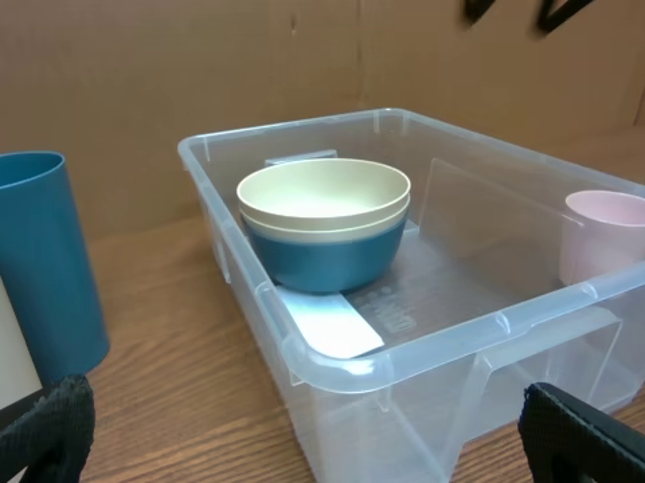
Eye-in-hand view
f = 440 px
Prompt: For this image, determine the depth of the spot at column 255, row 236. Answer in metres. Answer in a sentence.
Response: In camera coordinates, the spot at column 255, row 236 has a depth of 0.397 m.

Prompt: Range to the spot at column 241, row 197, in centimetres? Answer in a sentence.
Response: From the viewpoint of this photo, the spot at column 241, row 197 is 39.0 cm away.

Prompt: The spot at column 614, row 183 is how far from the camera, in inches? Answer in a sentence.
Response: The spot at column 614, row 183 has a depth from the camera of 12.3 in.

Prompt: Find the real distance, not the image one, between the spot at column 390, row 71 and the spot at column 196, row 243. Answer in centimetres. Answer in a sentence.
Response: The segment joining the spot at column 390, row 71 and the spot at column 196, row 243 has a length of 37.9 cm.

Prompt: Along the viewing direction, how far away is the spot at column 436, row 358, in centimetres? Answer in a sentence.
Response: The spot at column 436, row 358 lies at roughly 17.5 cm from the camera.

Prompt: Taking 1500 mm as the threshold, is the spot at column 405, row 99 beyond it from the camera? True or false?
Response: false

